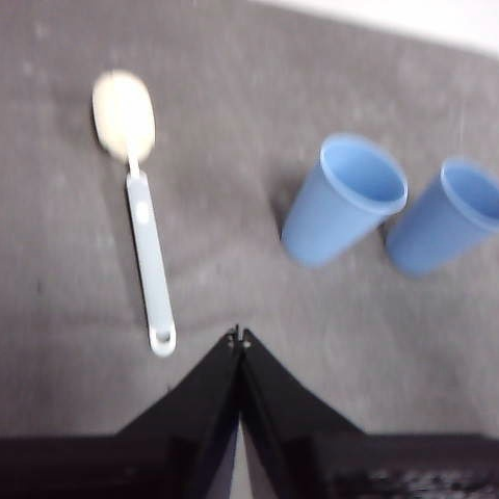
Would taping a card over the left half of the image leave the brush handle seen at (146, 238) mostly uncovered?
Answer: no
Drawing a vertical line through the brush handle seen at (146, 238), how many of the blue tumbler seen at (444, 229) and the brush handle seen at (146, 238) lie strictly to its left in the picture: none or one?
Answer: none
